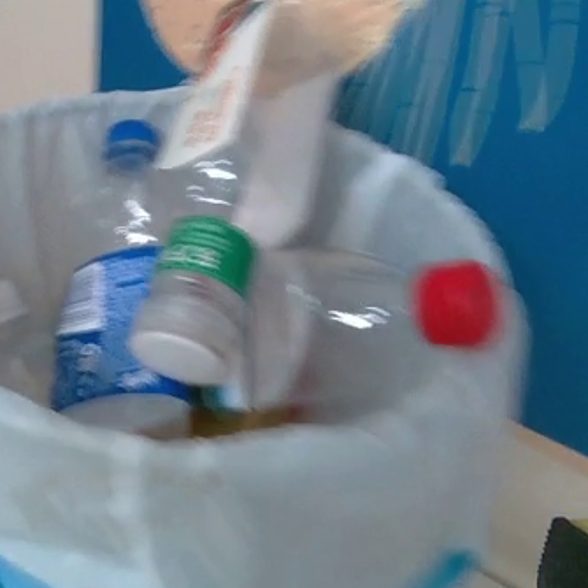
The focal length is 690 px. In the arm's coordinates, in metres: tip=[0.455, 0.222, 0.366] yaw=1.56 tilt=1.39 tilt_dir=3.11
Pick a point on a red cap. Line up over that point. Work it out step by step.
Red cap: at (455, 292)
Where the gripper would land: below the image
Offset right in the image: about 0.092 m
Offset up in the image: about 0.138 m
Image right, in the arm's axes = (cos(yaw), sin(yaw)) = (cos(1.56), sin(1.56)) = (0.011, 1.000)
Image up, in the arm's axes = (-sin(yaw), cos(yaw)) = (-1.000, 0.011)
Move = offset right * image right + offset up * image up = 0.092 * (0.011, 1.000) + 0.138 * (-1.000, 0.011) = (-0.137, 0.094) m
Target = tip + move = (0.455, 0.222) + (-0.137, 0.094) = (0.318, 0.316) m
Length of the move = sqrt((-0.137)^2 + 0.094^2) = 0.166 m
Lined up before moving (within 0.02 m)? 0.166 >= 0.02, so no
